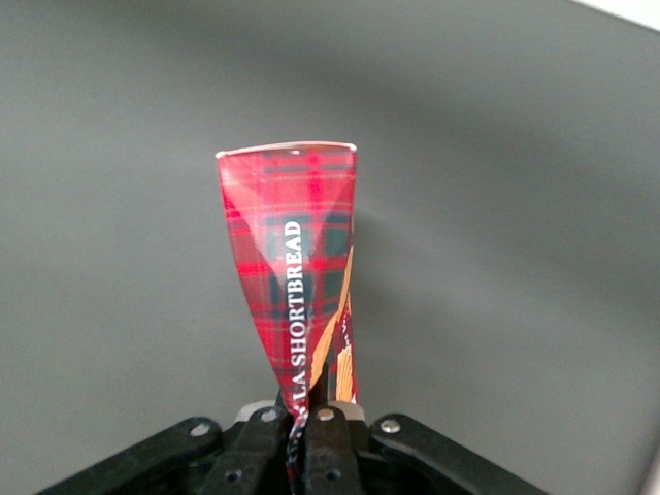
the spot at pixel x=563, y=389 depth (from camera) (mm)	305
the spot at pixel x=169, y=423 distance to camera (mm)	304
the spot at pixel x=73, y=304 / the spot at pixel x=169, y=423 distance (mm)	115
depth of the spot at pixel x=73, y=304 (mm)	298
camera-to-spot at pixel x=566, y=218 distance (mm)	298
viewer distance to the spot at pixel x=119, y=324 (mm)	300
